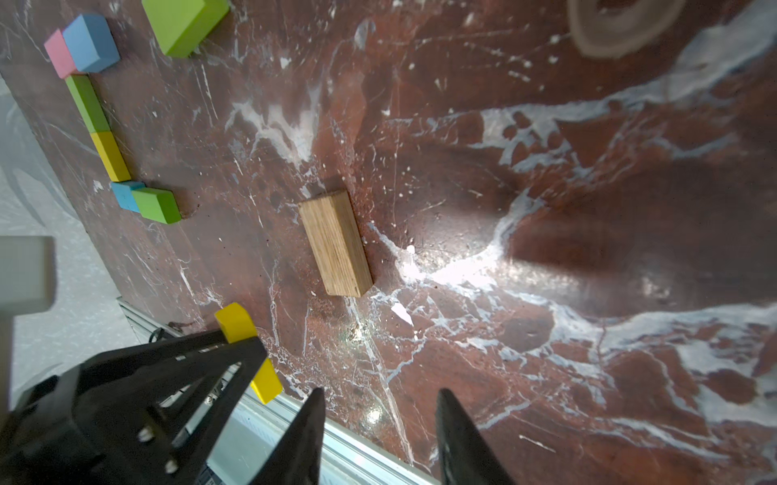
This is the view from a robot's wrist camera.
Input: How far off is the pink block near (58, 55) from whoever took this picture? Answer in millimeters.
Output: Somewhere near 264 millimeters.
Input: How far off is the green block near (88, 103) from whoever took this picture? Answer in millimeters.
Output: Somewhere near 285 millimeters.
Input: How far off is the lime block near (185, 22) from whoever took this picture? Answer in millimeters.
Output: Somewhere near 157 millimeters.
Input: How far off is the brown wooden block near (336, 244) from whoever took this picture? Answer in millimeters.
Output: Somewhere near 160 millimeters.
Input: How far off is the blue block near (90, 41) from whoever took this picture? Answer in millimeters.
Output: Somewhere near 223 millimeters.
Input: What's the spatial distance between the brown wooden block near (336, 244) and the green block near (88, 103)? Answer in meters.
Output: It comes to 0.336 meters.
